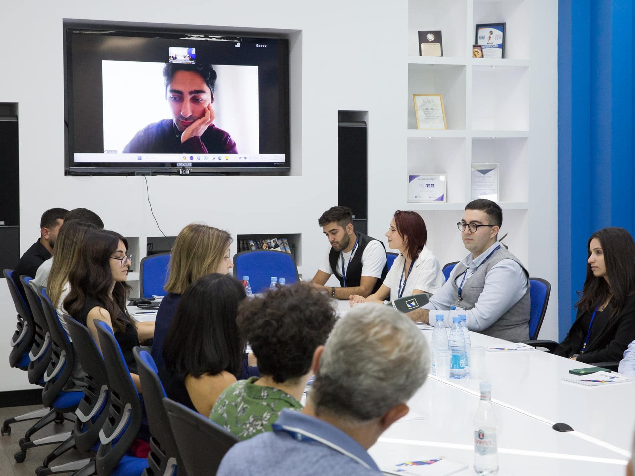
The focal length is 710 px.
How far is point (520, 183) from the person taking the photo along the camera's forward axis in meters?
6.66

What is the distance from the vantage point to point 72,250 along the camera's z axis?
10.9ft

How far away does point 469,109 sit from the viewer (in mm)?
6376

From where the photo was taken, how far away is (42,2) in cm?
538

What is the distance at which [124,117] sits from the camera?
19.1 ft

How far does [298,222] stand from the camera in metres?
6.02

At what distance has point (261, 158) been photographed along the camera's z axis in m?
6.18

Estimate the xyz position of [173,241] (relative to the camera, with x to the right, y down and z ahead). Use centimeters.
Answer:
(-120, 3, 589)

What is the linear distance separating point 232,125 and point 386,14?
1651mm

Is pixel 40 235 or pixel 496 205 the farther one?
pixel 40 235

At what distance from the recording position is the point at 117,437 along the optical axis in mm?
2615

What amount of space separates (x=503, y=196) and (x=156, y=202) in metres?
3.36

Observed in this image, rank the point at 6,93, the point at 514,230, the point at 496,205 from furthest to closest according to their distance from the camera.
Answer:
1. the point at 514,230
2. the point at 6,93
3. the point at 496,205

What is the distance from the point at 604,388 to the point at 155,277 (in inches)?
137

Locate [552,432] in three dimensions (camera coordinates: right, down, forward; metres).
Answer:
(0.72, 0.59, 2.15)

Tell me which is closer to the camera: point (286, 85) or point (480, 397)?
point (480, 397)

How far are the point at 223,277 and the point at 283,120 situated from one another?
4148 millimetres

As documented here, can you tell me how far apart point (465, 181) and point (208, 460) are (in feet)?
17.0

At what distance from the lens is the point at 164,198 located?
224 inches

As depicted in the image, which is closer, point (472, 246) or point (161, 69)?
point (472, 246)

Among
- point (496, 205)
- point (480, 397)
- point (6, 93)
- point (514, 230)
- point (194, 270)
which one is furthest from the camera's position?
point (514, 230)

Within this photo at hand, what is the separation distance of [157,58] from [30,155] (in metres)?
1.30

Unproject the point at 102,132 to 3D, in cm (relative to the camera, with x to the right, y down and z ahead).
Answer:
(-175, -86, 576)
